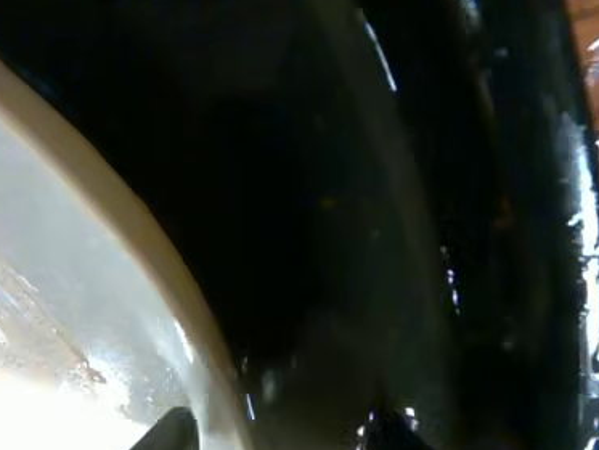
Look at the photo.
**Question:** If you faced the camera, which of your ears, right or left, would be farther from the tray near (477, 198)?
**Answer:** right

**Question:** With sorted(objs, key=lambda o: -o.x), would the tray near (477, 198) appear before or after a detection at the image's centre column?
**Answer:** before

